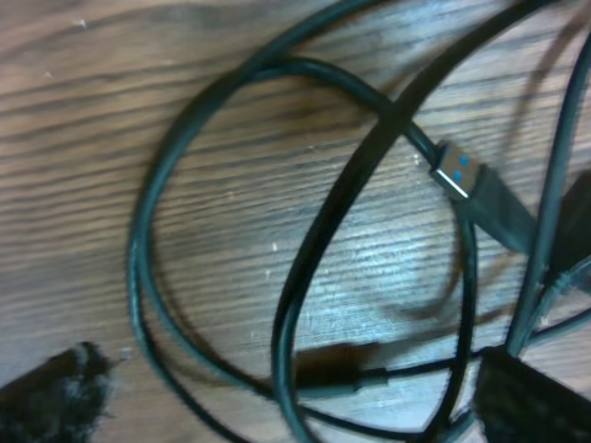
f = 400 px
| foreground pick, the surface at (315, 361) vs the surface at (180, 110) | the surface at (180, 110) |
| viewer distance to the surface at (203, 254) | 5 inches |
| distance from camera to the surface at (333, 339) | 6 inches |
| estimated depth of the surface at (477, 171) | 5 inches |
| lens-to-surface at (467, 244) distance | 5 inches |
